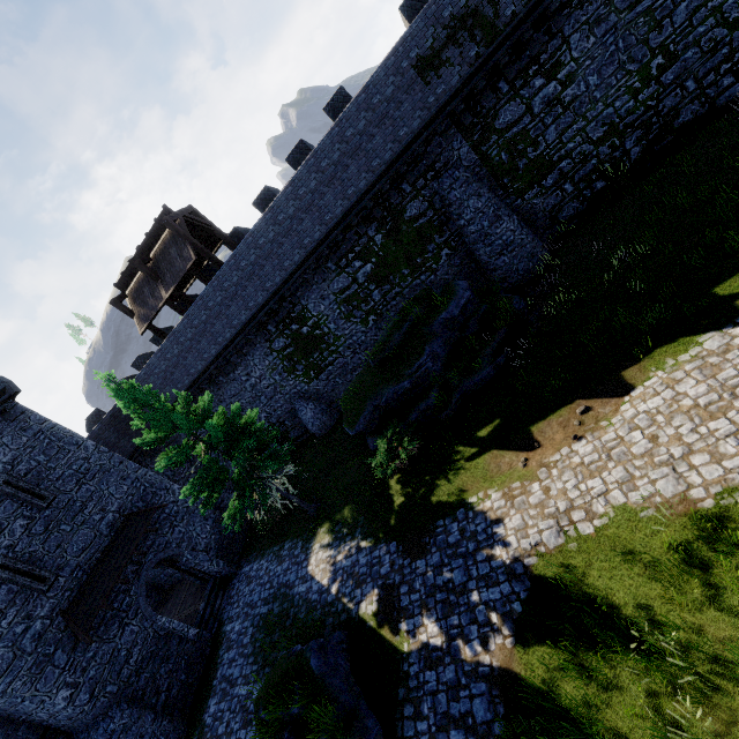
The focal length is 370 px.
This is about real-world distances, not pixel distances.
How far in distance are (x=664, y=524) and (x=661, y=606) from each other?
1553 millimetres

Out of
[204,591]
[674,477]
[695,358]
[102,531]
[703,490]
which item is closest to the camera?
[703,490]

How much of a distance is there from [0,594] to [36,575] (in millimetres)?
1083

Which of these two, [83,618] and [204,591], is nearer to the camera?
[83,618]

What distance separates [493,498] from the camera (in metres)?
10.9

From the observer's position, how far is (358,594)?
40.7 feet

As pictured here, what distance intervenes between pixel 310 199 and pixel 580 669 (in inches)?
685

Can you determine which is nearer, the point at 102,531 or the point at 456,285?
the point at 456,285

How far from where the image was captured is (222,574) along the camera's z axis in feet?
67.4

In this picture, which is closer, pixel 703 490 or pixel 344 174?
pixel 703 490

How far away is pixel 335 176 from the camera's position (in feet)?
51.3

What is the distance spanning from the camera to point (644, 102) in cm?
1440

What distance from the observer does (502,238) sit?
52.5 feet

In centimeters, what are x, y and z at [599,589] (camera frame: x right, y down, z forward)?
(485, 463, 778)

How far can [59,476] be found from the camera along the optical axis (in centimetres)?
1764

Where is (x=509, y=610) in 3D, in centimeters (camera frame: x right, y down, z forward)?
(331, 568, 872)

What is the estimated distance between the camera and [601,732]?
20.4ft

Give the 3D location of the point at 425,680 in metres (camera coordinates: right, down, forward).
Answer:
(1.37, 7.62, 9.05)

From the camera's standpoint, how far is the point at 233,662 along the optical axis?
1531cm

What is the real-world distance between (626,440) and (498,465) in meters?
3.69

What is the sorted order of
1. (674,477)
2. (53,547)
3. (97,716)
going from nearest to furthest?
1. (674,477)
2. (97,716)
3. (53,547)

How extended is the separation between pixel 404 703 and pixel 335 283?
16.2 m

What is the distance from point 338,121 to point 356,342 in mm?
10355
